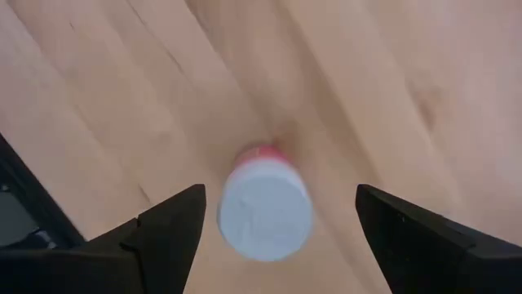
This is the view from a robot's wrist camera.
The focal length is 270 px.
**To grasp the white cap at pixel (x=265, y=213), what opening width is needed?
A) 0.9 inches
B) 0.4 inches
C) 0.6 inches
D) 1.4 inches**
D

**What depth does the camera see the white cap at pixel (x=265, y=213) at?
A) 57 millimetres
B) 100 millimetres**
B

